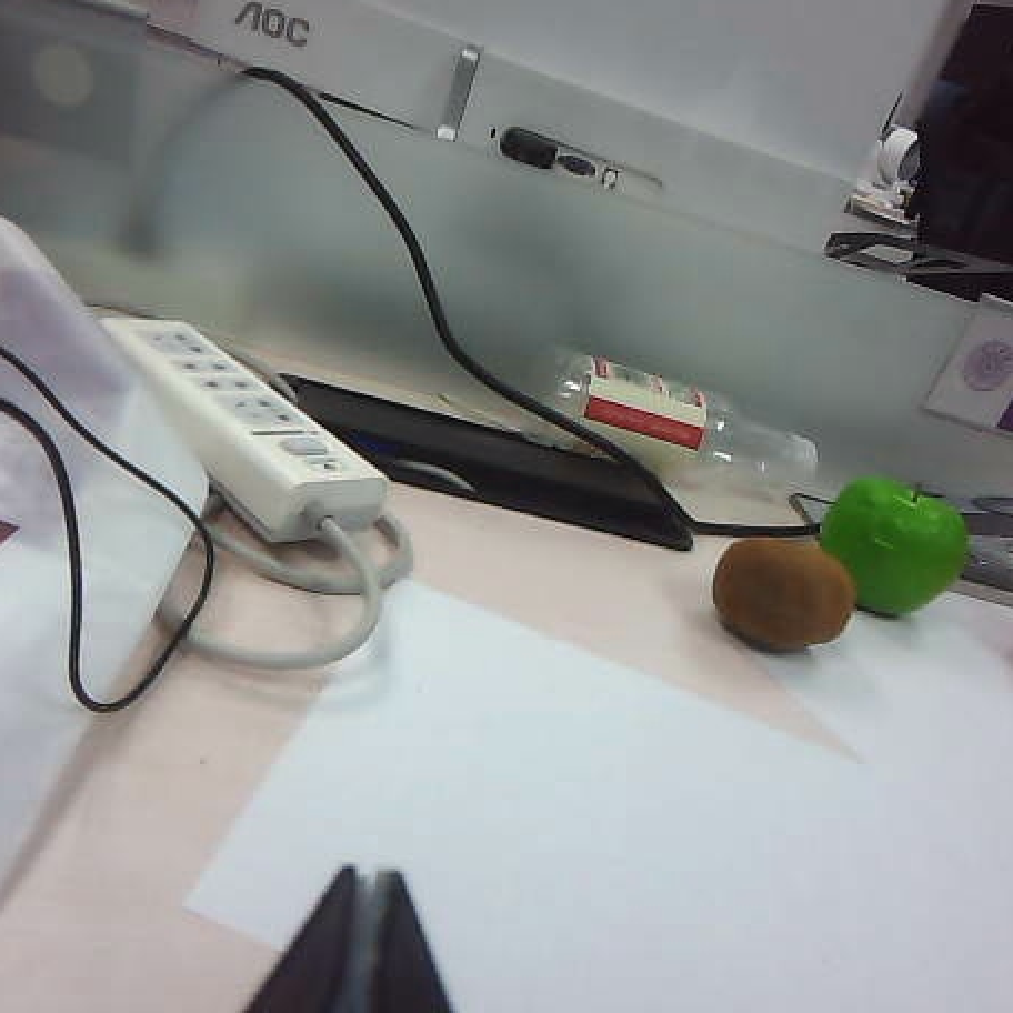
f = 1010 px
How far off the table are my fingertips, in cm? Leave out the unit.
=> 17.7
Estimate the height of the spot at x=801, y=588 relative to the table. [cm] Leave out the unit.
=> 4.4
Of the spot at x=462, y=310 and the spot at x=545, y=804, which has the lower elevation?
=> spot at x=545, y=804
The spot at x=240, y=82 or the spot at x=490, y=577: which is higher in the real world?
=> spot at x=240, y=82
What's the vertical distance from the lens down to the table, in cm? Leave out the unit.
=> 25.3
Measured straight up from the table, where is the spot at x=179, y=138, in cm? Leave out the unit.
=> 10.5
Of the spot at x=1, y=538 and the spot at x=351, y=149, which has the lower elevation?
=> spot at x=1, y=538
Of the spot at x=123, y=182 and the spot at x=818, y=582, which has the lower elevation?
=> spot at x=818, y=582
